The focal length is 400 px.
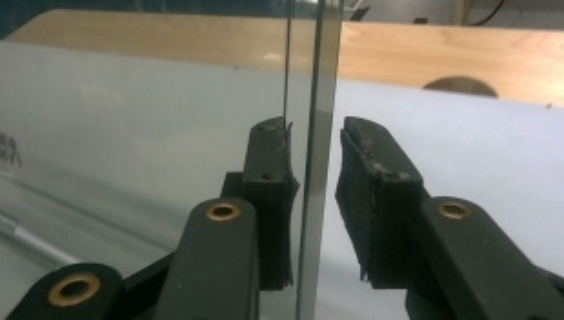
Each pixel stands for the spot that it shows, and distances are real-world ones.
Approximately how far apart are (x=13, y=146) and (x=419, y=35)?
11.04 inches

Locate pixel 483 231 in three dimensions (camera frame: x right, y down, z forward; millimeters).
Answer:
(33, 12, 65)

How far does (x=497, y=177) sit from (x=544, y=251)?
40 mm

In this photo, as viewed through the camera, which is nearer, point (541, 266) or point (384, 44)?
point (541, 266)

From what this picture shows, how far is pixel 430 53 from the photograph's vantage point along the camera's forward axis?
0.290 m

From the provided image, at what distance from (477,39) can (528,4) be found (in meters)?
1.452

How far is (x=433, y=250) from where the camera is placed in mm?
65

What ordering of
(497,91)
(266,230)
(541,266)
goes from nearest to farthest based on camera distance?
1. (266,230)
2. (541,266)
3. (497,91)

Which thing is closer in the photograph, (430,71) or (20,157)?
(20,157)

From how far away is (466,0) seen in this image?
1.394 m

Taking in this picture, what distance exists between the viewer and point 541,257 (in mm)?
156

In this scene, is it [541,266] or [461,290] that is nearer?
[461,290]

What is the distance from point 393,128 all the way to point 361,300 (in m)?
0.100

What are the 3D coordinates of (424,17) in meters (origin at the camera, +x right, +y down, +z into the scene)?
(0.550, -0.550, 1.511)

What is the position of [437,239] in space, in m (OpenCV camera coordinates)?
(0.025, 0.013, 0.064)

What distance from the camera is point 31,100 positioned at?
0.586 feet

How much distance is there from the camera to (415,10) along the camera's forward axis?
155.6 cm

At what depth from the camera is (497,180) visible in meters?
0.184

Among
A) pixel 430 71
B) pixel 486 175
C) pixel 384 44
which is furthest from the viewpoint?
pixel 384 44

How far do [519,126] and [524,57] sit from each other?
0.092 metres

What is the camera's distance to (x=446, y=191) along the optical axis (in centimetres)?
18.6

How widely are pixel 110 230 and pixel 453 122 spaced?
18.3 cm

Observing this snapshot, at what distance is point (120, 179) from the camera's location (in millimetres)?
171
